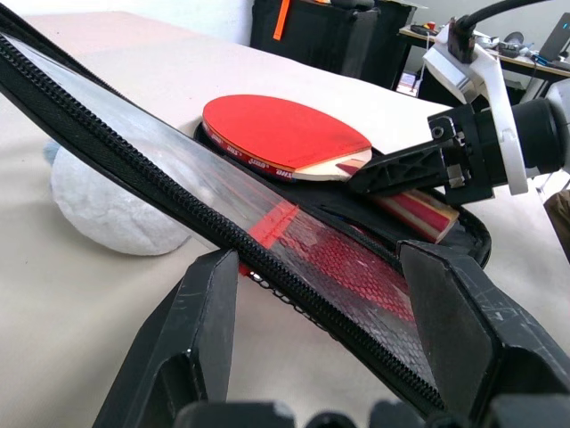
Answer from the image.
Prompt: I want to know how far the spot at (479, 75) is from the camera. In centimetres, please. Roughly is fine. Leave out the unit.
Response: 21

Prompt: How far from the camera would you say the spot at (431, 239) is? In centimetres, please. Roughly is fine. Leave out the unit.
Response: 23

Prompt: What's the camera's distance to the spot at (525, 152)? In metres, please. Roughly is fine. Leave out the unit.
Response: 0.20

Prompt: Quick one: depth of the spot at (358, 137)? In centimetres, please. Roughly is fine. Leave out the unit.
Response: 34

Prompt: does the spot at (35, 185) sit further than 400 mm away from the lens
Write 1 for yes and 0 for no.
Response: 0

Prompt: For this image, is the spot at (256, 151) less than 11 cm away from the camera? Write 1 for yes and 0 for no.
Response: 0

